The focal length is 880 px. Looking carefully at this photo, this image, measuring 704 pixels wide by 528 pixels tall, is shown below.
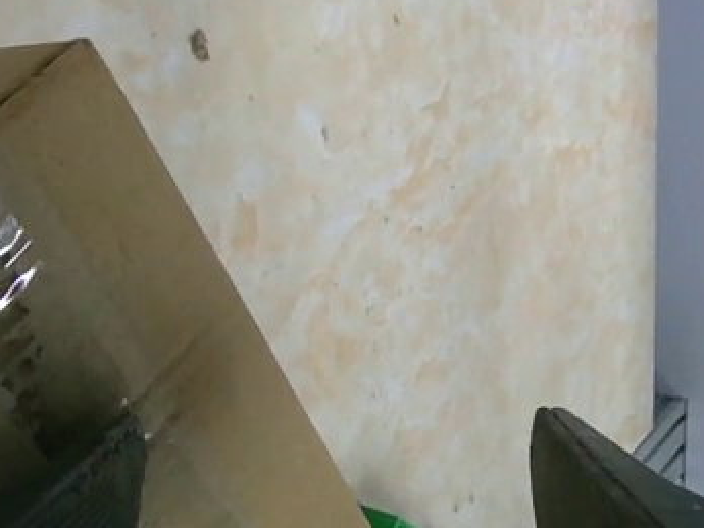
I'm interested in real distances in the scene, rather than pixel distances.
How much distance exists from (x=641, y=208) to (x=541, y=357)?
174 mm

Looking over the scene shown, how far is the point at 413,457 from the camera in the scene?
0.439 meters

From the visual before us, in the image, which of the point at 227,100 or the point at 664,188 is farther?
the point at 664,188

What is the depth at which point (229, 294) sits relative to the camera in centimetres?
16.0

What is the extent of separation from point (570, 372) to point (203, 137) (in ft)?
1.149

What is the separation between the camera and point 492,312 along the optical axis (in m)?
0.489

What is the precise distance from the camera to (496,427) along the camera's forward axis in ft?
1.658

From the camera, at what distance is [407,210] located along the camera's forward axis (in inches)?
16.32

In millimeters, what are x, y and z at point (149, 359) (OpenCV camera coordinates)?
(-33, 16, 143)

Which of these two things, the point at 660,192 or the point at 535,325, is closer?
the point at 535,325

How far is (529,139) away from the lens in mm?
505

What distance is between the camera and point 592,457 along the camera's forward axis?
11.8 centimetres

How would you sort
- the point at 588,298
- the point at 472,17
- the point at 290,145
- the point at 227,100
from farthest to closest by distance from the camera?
the point at 588,298 > the point at 472,17 > the point at 290,145 > the point at 227,100

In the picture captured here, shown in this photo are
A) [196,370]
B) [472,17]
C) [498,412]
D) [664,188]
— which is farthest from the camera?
[664,188]

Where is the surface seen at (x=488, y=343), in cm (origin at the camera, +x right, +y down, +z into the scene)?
(7.6, 4.5, 49.0)

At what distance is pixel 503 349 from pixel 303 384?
173mm

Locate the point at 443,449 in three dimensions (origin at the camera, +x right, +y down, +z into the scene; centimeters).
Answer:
(4.8, 9.9, 46.3)

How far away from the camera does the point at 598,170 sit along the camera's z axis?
1.922ft

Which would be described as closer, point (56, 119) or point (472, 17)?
point (56, 119)

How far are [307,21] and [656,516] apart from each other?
285 millimetres

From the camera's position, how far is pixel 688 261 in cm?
72.1

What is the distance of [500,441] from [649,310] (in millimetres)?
239

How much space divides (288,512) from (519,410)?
367 millimetres
